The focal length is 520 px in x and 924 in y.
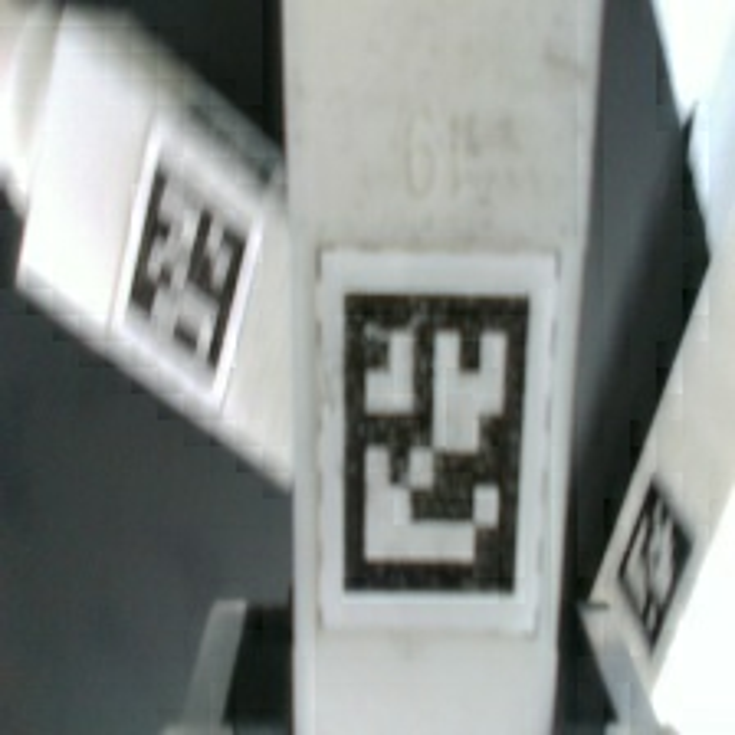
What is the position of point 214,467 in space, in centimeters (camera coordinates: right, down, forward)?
(-4.6, 1.7, 15.1)

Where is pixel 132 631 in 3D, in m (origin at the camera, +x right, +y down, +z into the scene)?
(-0.073, 0.046, 0.159)

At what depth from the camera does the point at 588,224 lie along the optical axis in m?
0.14

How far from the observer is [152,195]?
10.7 centimetres

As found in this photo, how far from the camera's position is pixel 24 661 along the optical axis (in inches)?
6.25

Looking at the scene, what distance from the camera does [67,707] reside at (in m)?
0.16

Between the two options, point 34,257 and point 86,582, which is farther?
point 86,582

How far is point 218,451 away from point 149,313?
1.73 inches

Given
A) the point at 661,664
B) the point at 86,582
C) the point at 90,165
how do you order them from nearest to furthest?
the point at 90,165 → the point at 661,664 → the point at 86,582

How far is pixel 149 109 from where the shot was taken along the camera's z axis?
0.10 m

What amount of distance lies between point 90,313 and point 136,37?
0.04 m

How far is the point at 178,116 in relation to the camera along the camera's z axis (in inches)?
4.24

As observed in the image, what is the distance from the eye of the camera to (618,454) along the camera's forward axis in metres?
0.16

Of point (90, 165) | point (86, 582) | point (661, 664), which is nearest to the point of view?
point (90, 165)

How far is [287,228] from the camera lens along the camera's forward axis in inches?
4.32

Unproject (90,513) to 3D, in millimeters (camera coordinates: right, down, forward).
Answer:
(-82, 25, 151)

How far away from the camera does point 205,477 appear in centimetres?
15.1

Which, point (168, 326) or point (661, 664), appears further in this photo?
point (661, 664)

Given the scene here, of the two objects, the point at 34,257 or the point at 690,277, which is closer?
the point at 34,257

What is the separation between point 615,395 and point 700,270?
0.098ft

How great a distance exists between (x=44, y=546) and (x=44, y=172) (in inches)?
3.00

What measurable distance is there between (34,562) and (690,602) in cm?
18.1

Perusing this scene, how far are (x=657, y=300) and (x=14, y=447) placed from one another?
0.18m
